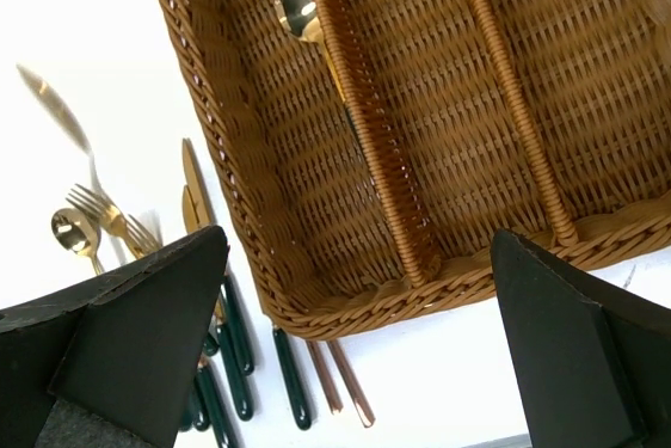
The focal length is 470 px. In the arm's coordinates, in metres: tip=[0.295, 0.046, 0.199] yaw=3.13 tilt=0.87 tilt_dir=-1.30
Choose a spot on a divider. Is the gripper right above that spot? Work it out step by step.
Divider: pixel (561, 222)
Going straight down, the gripper lands at: (448, 198)
Offset right in the image ≈ 0.068 m
Offset up in the image ≈ -0.006 m
Image right, in the arm's axes = (cos(yaw), sin(yaw)) = (cos(3.13), sin(3.13)) = (-1.000, 0.012)
Image up, in the arm's axes = (-sin(yaw), cos(yaw)) = (-0.012, -1.000)
Move = offset right × image right + offset up × image up = 0.068 × (-1.000, 0.012) + (-0.006) × (-0.012, -1.000) = (-0.068, 0.007) m
New position = tip + move = (0.295, 0.046) + (-0.068, 0.007) = (0.227, 0.053) m
Length of the move = √((-0.068)² + 0.007²) = 0.068 m
Lined up (within 0.02 m)? 0.068 ≥ 0.02, so no
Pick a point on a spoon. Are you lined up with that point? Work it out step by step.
Spoon: pixel (73, 231)
Going straight down, the gripper lands at: (448, 198)
Offset right in the image ≈ -0.321 m
Offset up in the image ≈ -0.036 m
Image right, in the arm's axes = (cos(yaw), sin(yaw)) = (cos(3.13), sin(3.13)) = (-1.000, 0.012)
Image up, in the arm's axes = (-sin(yaw), cos(yaw)) = (-0.012, -1.000)
Move = offset right × image right + offset up × image up = -0.321 × (-1.000, 0.012) + (-0.036) × (-0.012, -1.000) = (0.321, 0.032) m
New position = tip + move = (0.295, 0.046) + (0.321, 0.032) = (0.616, 0.078) m
Length of the move = √(0.321² + 0.032²) = 0.323 m
Lined up (within 0.02 m)? 0.323 ≥ 0.02, so no
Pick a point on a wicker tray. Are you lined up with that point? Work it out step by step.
Wicker tray: pixel (537, 51)
Going straight down, the gripper lands at: (448, 198)
Offset right in the image ≈ 0.055 m
Offset up in the image ≈ 0.094 m
Image right, in the arm's axes = (cos(yaw), sin(yaw)) = (cos(3.13), sin(3.13)) = (-1.000, 0.012)
Image up, in the arm's axes = (-sin(yaw), cos(yaw)) = (-0.012, -1.000)
Move = offset right × image right + offset up × image up = 0.055 × (-1.000, 0.012) + 0.094 × (-0.012, -1.000) = (-0.056, -0.093) m
New position = tip + move = (0.295, 0.046) + (-0.056, -0.093) = (0.239, -0.047) m
Length of the move = √((-0.056)² + (-0.093)²) = 0.109 m
Lined up (within 0.02 m)? 0.109 ≥ 0.02, so no
